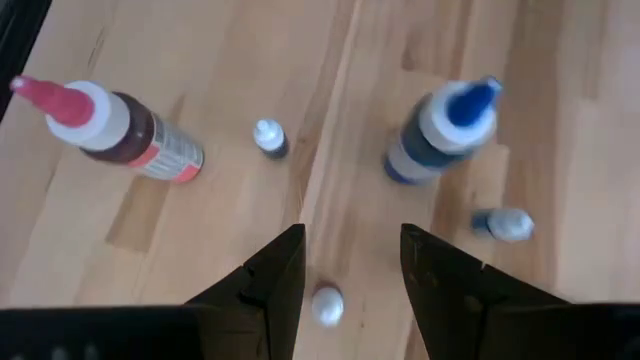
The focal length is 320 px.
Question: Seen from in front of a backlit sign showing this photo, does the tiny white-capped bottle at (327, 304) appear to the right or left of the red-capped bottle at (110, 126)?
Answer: right

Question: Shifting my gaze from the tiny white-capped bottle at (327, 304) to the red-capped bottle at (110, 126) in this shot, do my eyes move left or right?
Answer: left

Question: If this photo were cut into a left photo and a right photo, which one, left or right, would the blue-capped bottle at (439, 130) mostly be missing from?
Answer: left

